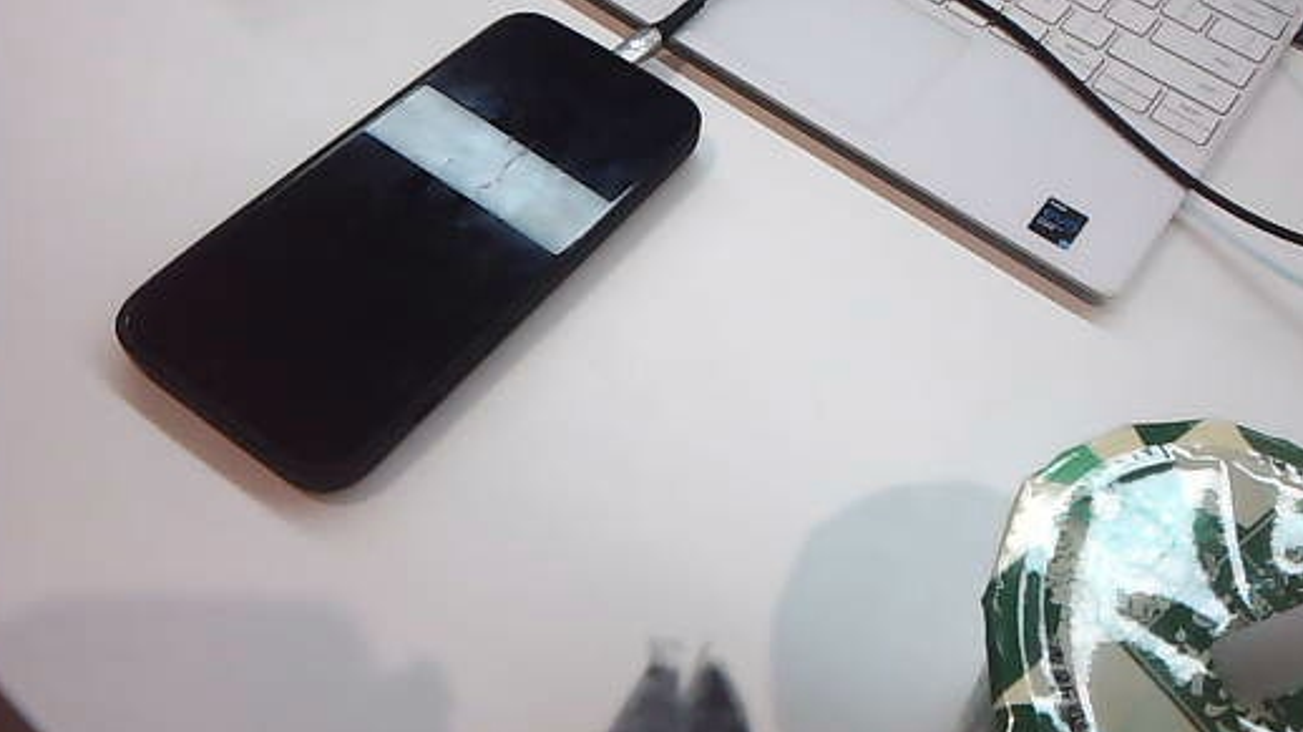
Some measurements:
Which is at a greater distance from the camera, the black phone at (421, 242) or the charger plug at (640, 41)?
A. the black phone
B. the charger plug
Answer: B
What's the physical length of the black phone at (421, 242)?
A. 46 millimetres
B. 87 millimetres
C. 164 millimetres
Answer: C
